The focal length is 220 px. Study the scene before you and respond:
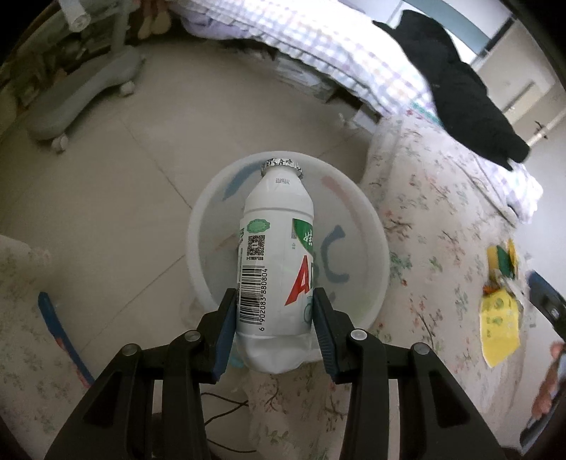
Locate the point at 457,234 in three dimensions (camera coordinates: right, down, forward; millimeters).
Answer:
(256, -7, 230)

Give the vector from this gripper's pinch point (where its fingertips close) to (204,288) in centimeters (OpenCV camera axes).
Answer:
(-4.9, -0.1, 0.9)

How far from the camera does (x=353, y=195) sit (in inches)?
8.54

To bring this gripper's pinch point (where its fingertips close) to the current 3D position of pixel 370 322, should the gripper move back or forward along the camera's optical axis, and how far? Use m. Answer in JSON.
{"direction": "forward", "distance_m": 0.041}

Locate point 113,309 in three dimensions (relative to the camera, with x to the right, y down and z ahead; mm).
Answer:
(-358, 154, 355)

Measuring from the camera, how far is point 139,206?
0.445 meters

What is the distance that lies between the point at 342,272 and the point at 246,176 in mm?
163

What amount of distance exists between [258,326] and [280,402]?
0.176 metres

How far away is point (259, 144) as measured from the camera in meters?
0.596

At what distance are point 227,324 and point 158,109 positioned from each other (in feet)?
2.481

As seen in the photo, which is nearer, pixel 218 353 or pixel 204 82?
pixel 218 353

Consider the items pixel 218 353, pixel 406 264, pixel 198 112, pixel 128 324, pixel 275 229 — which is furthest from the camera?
pixel 198 112

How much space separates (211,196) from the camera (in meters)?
0.163

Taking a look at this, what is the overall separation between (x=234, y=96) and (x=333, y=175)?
2.167 feet

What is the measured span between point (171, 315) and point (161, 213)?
0.232 m

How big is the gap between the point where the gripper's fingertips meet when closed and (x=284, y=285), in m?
0.032

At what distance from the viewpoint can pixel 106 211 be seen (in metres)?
0.415

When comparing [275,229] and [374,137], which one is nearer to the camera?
[275,229]

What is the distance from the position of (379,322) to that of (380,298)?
2.3cm

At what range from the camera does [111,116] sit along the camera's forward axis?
0.495m

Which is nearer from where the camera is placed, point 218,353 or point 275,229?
point 218,353

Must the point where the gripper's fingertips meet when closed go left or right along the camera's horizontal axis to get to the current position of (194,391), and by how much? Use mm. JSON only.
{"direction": "left", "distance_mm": 25}

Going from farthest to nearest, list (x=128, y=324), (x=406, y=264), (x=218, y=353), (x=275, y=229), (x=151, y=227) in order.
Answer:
1. (x=151, y=227)
2. (x=128, y=324)
3. (x=406, y=264)
4. (x=275, y=229)
5. (x=218, y=353)

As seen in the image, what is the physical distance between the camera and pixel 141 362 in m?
0.060

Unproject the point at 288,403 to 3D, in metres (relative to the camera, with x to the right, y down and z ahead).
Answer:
(0.013, 0.192, 0.202)

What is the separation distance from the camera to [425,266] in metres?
0.195

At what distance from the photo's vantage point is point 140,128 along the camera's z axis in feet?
1.676
